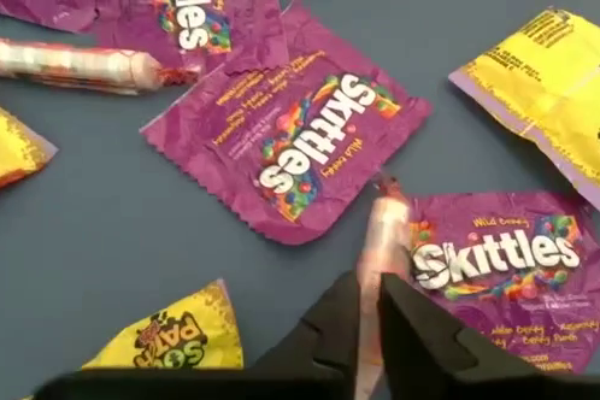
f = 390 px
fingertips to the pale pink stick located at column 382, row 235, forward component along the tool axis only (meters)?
Approx. 0.02 meters.

